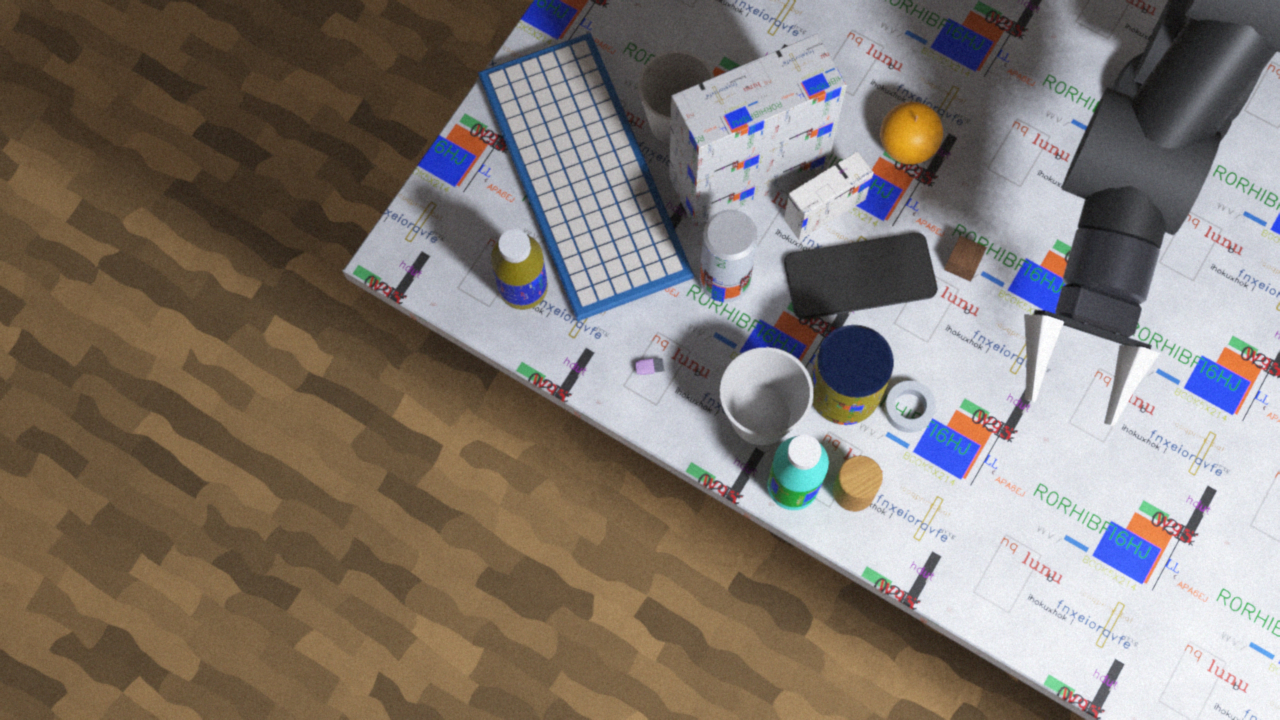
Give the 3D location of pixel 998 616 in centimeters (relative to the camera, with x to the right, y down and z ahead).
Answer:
(35.3, 25.2, 175.0)

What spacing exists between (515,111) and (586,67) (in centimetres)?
9.1

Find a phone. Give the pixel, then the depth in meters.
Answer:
(860, 275), 1.847 meters

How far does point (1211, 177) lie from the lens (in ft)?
6.189

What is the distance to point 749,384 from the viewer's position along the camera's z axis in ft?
5.923

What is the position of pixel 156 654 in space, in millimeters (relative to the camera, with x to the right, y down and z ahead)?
(-713, 434, 2622)

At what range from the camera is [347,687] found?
260.6 centimetres

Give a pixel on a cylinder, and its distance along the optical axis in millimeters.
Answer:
(857, 483), 1724 millimeters

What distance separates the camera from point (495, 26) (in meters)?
2.924

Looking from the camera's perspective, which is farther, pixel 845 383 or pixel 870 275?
pixel 870 275

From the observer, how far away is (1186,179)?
4.993ft

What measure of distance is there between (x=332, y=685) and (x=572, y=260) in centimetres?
103.1

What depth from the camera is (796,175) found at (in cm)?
186.7

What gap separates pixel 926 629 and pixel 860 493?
38.09 inches

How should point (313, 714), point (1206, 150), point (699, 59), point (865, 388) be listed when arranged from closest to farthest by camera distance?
point (1206, 150) → point (865, 388) → point (699, 59) → point (313, 714)

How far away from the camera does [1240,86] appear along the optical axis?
4.914 feet

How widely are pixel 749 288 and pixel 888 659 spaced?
0.953 metres

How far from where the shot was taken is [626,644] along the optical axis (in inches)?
103.25
